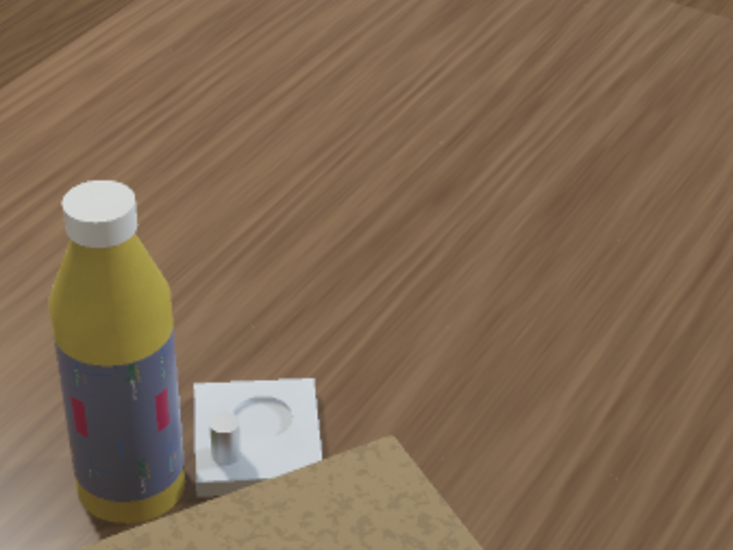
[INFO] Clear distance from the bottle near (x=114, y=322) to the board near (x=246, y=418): 5 millimetres
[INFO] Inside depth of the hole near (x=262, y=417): 3 millimetres
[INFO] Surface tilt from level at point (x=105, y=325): 69°
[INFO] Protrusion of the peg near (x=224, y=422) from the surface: 22 millimetres
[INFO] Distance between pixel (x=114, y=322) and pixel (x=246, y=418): 141 millimetres
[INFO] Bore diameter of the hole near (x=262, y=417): 31 millimetres
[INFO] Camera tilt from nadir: 52°
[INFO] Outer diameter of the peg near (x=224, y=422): 14 millimetres
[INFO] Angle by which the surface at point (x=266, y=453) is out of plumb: 90°
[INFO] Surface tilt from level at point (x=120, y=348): 90°
